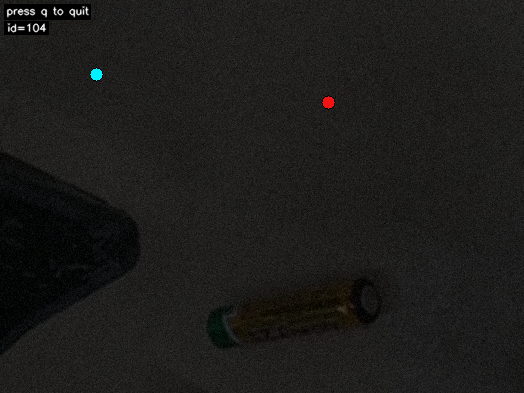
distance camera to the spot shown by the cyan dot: 23.0 cm
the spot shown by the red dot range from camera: 19.1 cm
